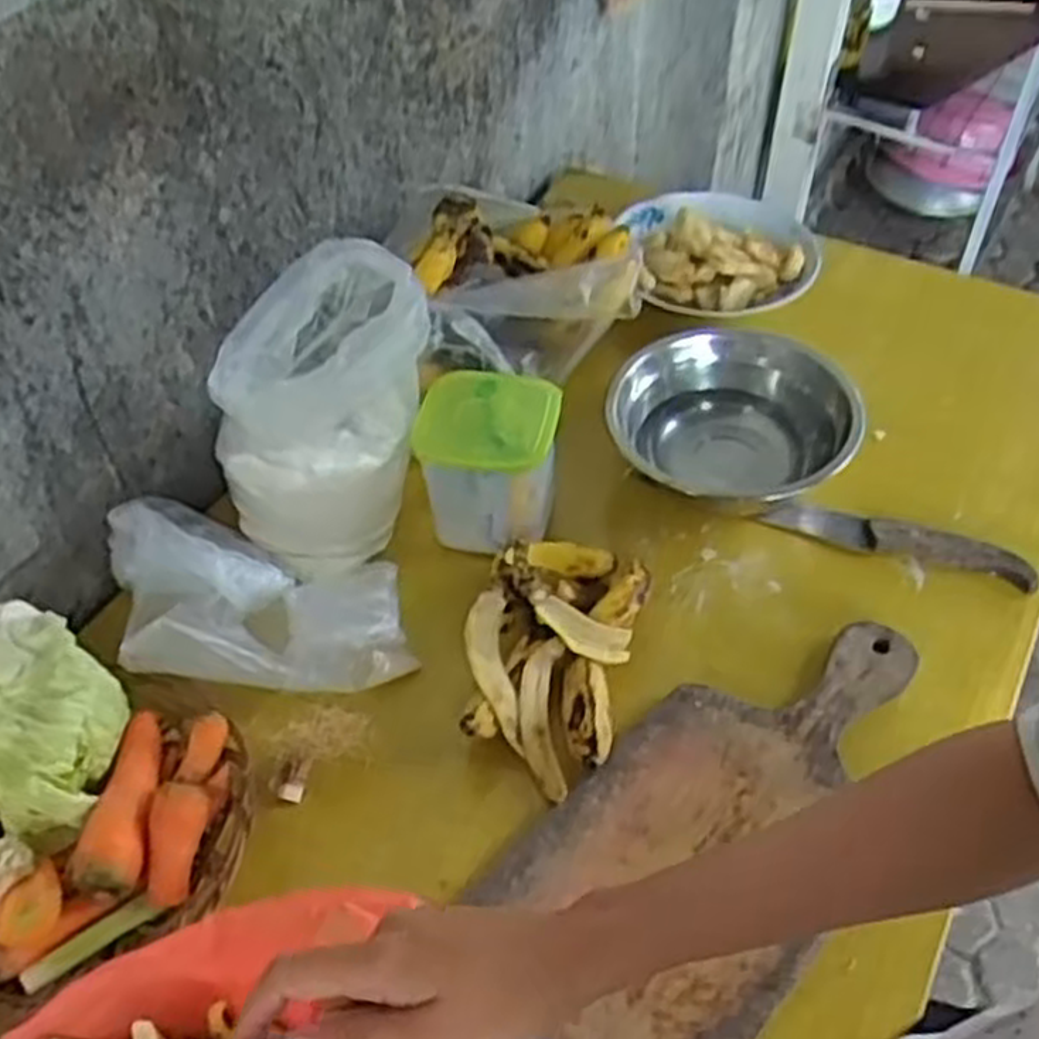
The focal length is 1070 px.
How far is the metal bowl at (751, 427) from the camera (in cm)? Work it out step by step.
Opposite edges: (605, 416), (867, 416)
Physical size ≈ 20.5 cm
Apparent size = 867 - 605 = 262 px
Depth = focal length * physical size / apparent size = 1070 * 20.5 / 262 = 83.7 cm
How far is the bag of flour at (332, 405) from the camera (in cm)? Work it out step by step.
Opposite edges: (354, 238), (298, 572)
Physical size ≈ 23.1 cm
Apparent size = sqrt((354 - 298)^2 + (572 - 238)^2) = 339 px
Depth = focal length * physical size / apparent size = 1070 * 23.1 / 339 = 72.9 cm
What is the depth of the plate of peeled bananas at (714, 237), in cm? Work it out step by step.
Opposite edges: (634, 244), (821, 244)
Physical size ≈ 17.4 cm
Apparent size = 821 - 634 = 187 px
Depth = focal length * physical size / apparent size = 1070 * 17.4 / 187 = 99.6 cm
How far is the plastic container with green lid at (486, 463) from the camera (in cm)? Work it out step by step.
Opposite edges: (486, 371), (486, 555)
Physical size ≈ 13.4 cm
Apparent size = 555 - 371 = 184 px
Depth = focal length * physical size / apparent size = 1070 * 13.4 / 184 = 77.9 cm
